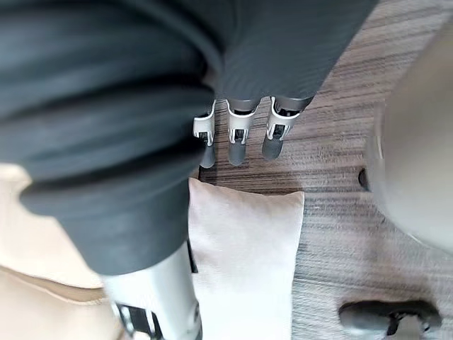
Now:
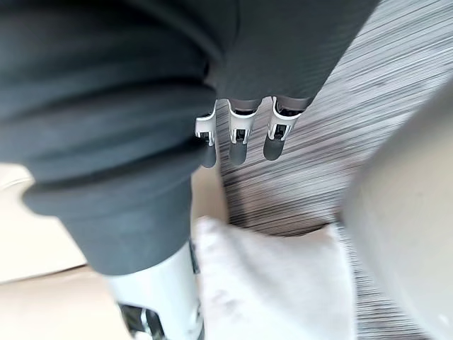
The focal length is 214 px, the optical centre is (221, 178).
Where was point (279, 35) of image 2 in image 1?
on the gripper
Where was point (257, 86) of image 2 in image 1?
on the gripper
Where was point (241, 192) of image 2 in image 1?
hidden
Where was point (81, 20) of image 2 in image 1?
on the gripper
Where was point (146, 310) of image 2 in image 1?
moved
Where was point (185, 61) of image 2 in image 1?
on the gripper
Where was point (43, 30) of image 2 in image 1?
on the gripper
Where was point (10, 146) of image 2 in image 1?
on the gripper
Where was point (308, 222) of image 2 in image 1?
hidden
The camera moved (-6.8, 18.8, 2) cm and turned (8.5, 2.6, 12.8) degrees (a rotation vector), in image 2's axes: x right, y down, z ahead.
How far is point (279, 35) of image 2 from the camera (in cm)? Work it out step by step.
Match in image 1: it moves with the camera, so can't triangulate
Estimated depth: about 6.2 cm
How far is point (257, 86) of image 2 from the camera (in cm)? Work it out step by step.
Match in image 1: it moves with the camera, so can't triangulate
Estimated depth: about 8.5 cm
